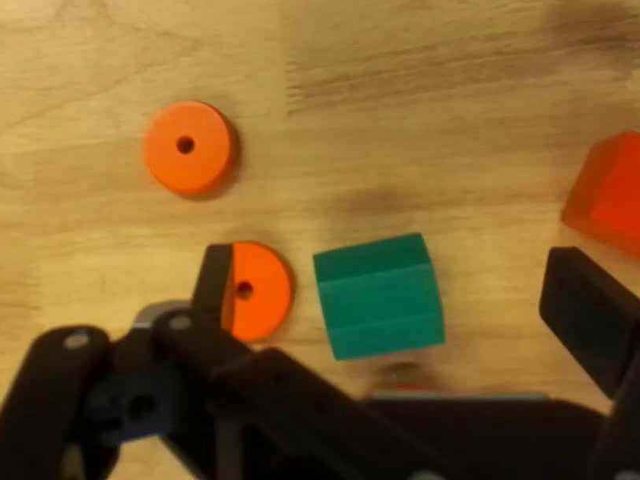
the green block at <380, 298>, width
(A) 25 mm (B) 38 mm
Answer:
B
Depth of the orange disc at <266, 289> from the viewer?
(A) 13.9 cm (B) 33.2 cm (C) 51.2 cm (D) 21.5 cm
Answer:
D
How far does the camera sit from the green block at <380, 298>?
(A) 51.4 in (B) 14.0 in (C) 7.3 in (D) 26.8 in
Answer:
C
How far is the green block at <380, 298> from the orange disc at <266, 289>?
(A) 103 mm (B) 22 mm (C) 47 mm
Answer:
C
